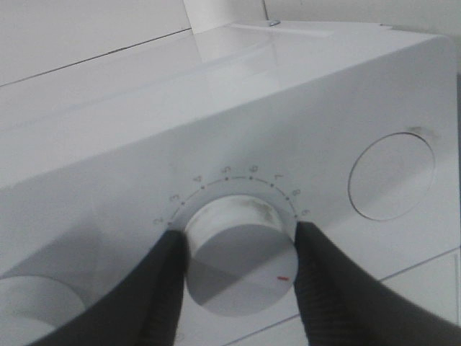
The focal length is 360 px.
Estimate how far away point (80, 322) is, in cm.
6.9
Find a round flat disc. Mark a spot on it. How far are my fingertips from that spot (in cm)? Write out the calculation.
Where the fingertips would meet: at (231, 253), depth: about 12.0 cm
Round flat disc: at (392, 176), depth: about 13.3 cm
Ahead = object depth - fingertip depth = 13.3 - 12.0 = 1.3 cm
Right of the fingertips: about 5.9 cm
Down from the fingertips: about -2.5 cm
Distance = sqrt(ahead^2 + right^2 + down^2) = sqrt(1.3^2 + 5.9^2 + (-2.5)^2) = 6.5 cm
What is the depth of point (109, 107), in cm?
15.7
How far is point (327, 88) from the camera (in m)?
0.117
